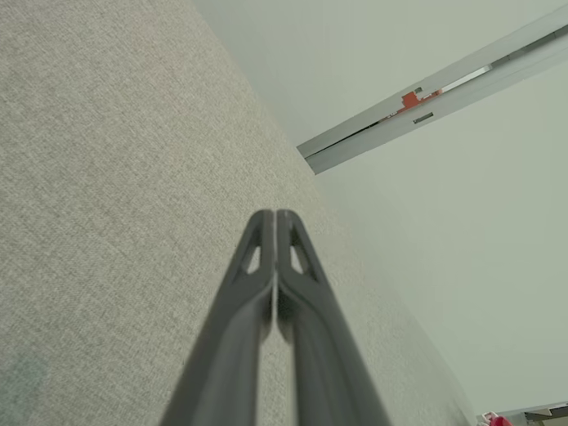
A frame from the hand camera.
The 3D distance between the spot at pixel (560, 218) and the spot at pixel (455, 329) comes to 37.7cm.
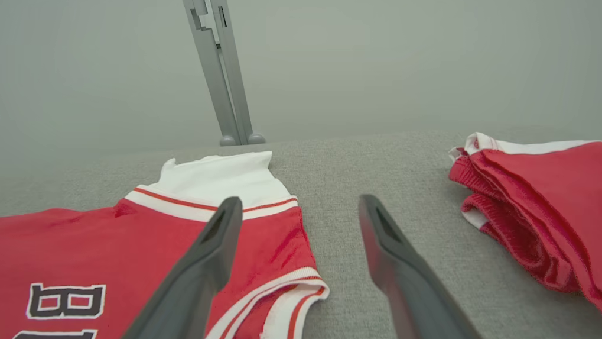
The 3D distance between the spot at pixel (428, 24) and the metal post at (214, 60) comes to 41.3cm.
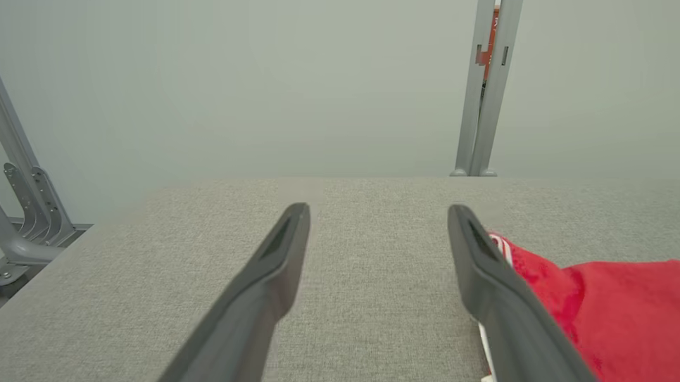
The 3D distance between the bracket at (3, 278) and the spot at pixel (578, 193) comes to 112.5cm.
